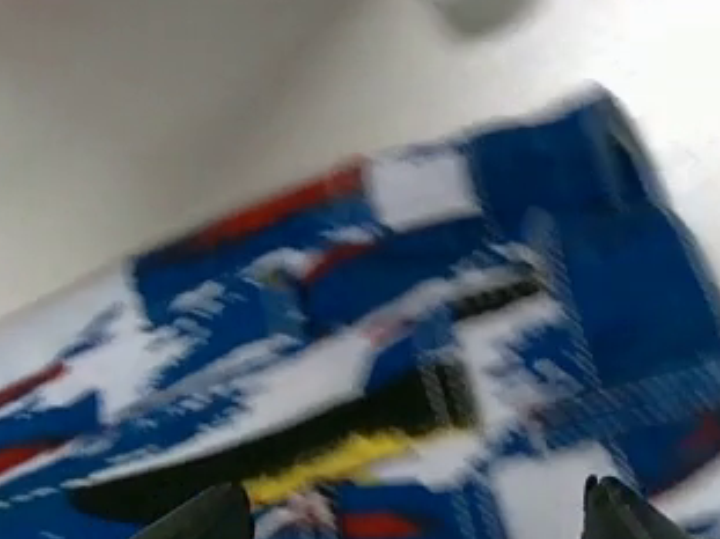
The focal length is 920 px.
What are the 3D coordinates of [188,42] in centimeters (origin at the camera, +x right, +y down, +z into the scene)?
(-5.4, -7.1, 30.8)

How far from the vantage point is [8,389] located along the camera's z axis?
32.8cm

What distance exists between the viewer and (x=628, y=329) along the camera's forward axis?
0.231 meters

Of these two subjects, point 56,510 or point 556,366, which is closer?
point 556,366

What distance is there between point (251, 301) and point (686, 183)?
0.433ft

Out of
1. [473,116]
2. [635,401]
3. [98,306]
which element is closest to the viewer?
[635,401]

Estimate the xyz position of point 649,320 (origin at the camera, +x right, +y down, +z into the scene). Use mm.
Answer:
(74, 13, 230)

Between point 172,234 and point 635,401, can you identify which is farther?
point 172,234

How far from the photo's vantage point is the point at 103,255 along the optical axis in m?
0.319

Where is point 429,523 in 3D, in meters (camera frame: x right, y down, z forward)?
(0.018, 0.068, 0.237)

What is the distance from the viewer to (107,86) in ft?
1.052

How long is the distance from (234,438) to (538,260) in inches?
4.11

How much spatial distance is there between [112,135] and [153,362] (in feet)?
0.255

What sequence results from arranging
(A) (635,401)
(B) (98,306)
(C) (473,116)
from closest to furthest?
(A) (635,401) → (C) (473,116) → (B) (98,306)

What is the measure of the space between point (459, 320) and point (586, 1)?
0.094 metres

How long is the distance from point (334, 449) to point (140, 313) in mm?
90

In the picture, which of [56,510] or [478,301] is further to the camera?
[56,510]

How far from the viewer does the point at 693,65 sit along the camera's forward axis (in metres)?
0.242

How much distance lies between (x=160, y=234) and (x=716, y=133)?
17.5cm

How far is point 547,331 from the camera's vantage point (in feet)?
0.788

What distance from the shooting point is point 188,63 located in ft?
1.010

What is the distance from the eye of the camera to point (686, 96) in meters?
0.242

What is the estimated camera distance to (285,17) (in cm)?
29.3
